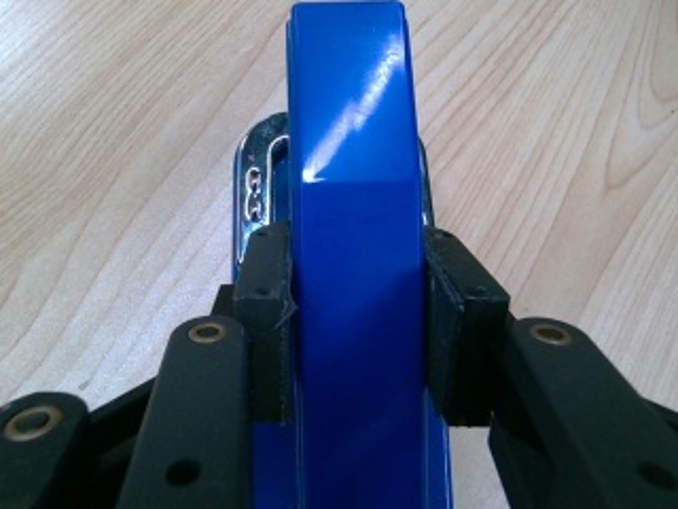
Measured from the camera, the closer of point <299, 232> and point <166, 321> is point <299, 232>.
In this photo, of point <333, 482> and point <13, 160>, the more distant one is point <13, 160>.
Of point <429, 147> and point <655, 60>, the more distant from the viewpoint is point <655, 60>.
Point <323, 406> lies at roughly eight centimetres from the camera.
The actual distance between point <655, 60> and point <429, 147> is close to ten centimetres.
